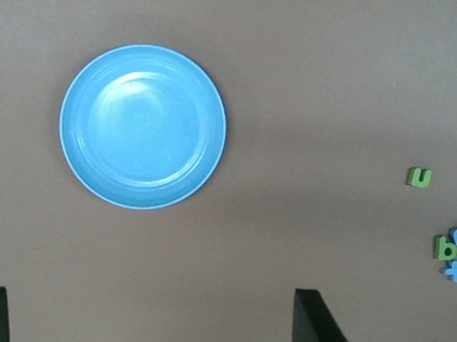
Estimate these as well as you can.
Q: To slide the blue plus-shaped letter to the horizontal centre of the photo, which way should it move, right or left?
A: Left
Q: Is there more horizontal room between the blue plus-shaped letter and the right edge of the photo than between it and the left edge?
A: No
